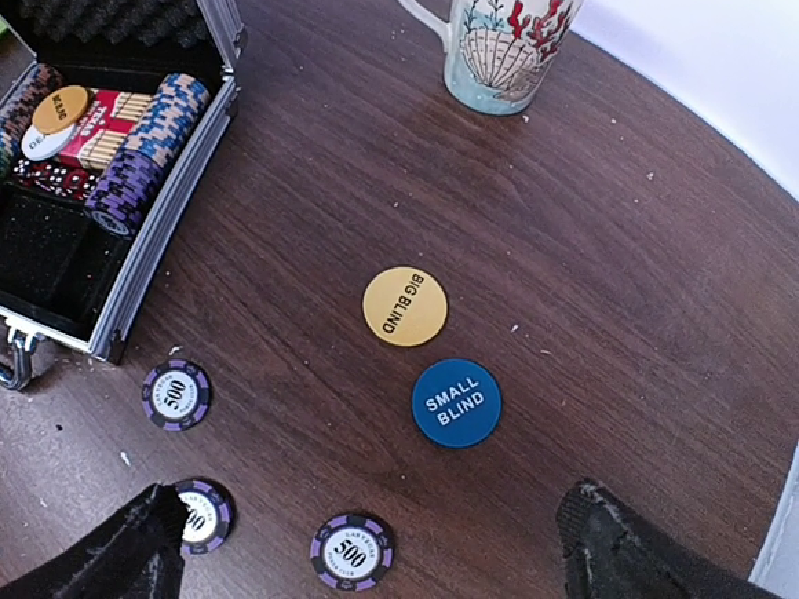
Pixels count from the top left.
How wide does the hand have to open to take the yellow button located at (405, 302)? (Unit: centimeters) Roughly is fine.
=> 5 centimeters
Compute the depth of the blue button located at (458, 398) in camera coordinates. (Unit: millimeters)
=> 241 millimeters
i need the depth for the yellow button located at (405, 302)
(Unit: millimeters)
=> 264 millimeters
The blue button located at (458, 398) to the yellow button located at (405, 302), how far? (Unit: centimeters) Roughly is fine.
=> 6 centimeters
